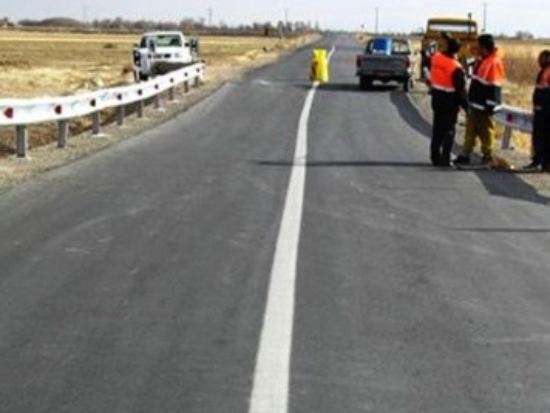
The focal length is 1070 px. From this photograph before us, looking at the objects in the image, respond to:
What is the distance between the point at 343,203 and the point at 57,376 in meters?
6.45

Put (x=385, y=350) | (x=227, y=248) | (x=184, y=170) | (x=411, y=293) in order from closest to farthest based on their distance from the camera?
(x=385, y=350)
(x=411, y=293)
(x=227, y=248)
(x=184, y=170)

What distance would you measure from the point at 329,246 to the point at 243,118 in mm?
15079

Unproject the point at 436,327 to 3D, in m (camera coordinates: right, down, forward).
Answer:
(1.01, 0.76, 6.70)

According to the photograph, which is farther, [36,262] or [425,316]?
[36,262]

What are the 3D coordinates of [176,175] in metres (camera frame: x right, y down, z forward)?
(-1.28, -0.40, 13.95)

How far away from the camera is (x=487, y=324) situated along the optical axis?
678 cm

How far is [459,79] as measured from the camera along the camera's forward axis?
1628 cm

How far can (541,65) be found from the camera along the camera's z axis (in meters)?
16.5

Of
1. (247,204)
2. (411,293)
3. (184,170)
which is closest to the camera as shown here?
(411,293)

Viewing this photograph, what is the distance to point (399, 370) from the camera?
5801 millimetres

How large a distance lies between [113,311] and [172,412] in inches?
78.4

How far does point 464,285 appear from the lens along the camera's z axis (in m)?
7.85

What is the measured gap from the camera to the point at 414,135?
21447 millimetres

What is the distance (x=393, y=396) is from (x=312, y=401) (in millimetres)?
428

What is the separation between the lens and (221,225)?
10.2 metres

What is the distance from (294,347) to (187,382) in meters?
0.86

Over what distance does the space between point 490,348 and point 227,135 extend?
557 inches

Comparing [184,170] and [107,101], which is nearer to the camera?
[184,170]

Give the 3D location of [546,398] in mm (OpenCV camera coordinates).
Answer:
(1360, 961, 5353)

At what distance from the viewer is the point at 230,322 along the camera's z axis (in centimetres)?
668

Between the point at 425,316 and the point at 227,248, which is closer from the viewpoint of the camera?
the point at 425,316

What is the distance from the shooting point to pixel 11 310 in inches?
273
